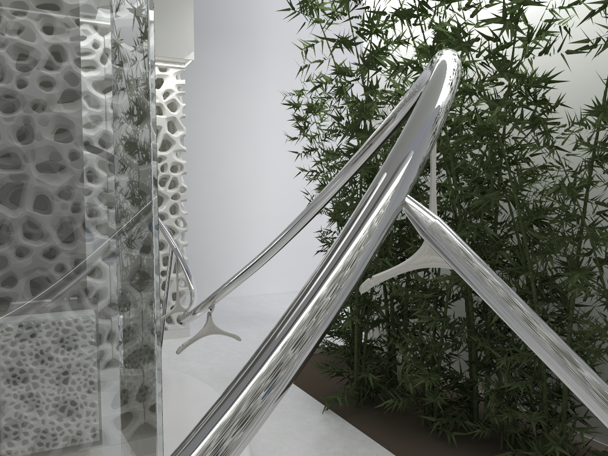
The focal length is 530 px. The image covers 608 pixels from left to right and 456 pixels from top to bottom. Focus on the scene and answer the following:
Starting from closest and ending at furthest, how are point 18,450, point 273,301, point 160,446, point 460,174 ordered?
1. point 18,450
2. point 160,446
3. point 460,174
4. point 273,301

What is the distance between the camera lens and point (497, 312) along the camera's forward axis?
29.1 inches

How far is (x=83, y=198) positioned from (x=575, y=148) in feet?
8.01

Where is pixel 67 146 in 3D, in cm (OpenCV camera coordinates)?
(-61, -21, 138)

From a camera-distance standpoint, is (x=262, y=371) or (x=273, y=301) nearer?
(x=262, y=371)

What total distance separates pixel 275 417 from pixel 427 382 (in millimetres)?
1148

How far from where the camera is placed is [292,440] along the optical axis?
11.6ft

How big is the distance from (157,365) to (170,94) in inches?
202

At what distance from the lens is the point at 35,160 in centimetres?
135

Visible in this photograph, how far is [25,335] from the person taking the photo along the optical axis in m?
1.35

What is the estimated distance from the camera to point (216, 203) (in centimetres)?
871

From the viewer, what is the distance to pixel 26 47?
1.33 metres

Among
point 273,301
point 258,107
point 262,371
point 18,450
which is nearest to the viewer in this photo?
point 262,371

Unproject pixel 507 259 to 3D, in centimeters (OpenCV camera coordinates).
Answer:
(124, 19, 326)

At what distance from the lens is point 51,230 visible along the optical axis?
4.50 feet

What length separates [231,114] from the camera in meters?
8.77

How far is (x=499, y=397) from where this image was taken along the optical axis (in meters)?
3.40

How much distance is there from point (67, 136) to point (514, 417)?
2.93 m

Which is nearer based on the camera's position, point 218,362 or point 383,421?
point 383,421

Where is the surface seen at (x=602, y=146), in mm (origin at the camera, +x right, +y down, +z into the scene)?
(1331, -362, 2382)

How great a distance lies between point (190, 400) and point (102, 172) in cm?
283

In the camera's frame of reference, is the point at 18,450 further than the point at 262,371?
Yes

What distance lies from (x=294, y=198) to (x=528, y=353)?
642 cm
